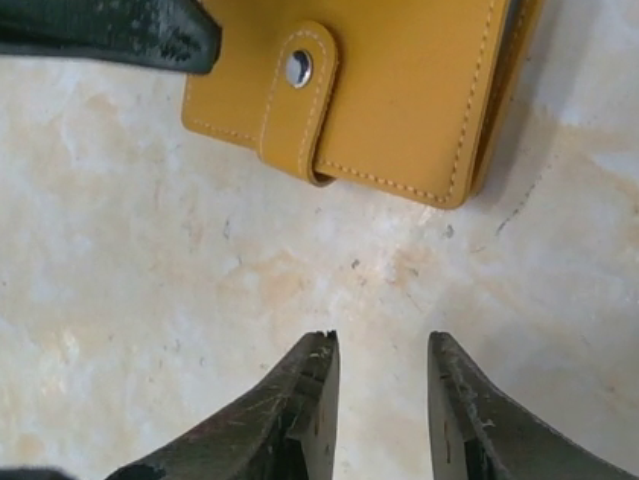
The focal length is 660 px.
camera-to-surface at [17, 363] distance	12.1 inches
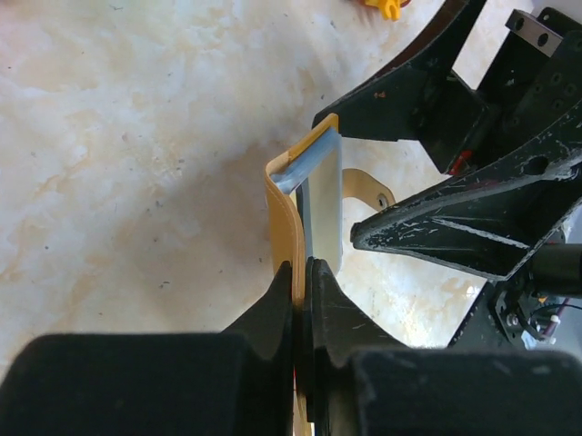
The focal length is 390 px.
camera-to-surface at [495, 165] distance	6.2 inches
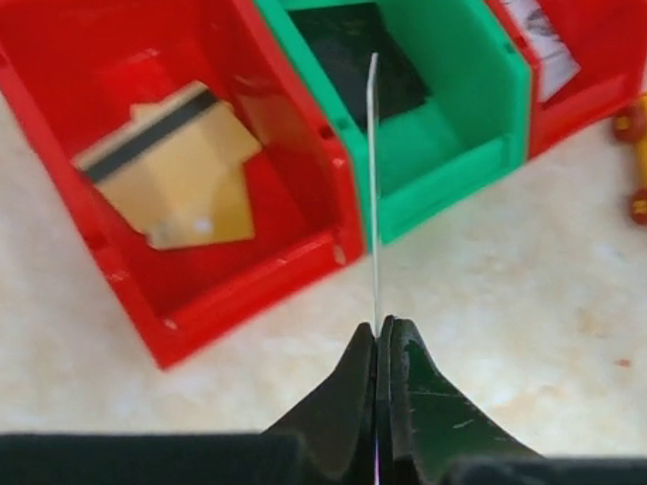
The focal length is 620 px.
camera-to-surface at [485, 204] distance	15.5 inches
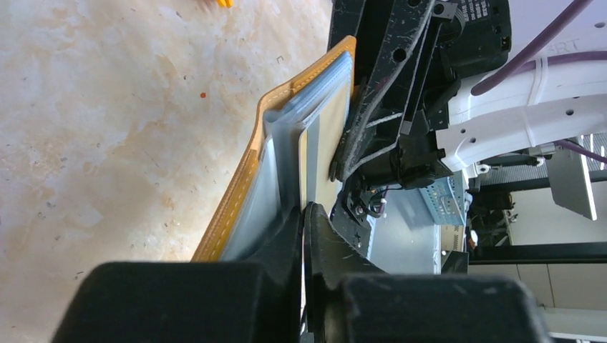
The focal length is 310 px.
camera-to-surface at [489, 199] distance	196.2 inches
